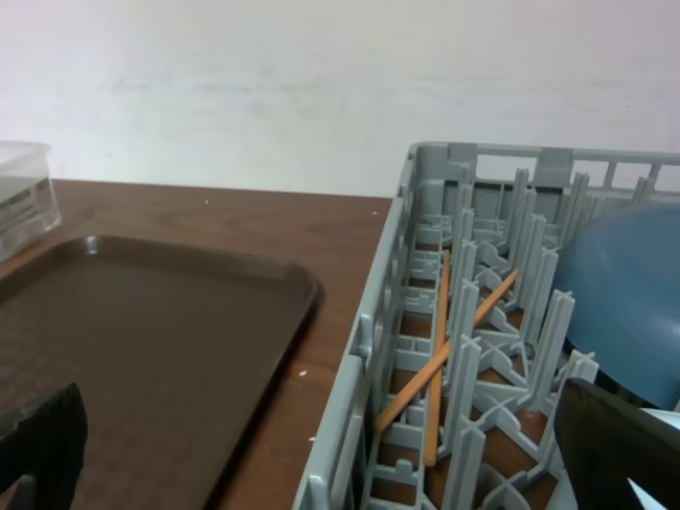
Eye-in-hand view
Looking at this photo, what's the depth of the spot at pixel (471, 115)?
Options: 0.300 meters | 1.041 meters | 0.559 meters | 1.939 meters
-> 0.559 meters
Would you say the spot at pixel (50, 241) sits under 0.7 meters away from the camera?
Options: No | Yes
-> Yes
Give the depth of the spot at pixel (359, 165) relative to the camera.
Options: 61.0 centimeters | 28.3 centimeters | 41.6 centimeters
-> 61.0 centimeters
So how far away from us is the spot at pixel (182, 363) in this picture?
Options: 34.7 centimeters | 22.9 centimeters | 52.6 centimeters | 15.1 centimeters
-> 34.7 centimeters
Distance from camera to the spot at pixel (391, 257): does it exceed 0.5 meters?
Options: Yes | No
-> No
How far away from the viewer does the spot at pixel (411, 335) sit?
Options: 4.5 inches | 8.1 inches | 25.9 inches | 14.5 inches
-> 14.5 inches
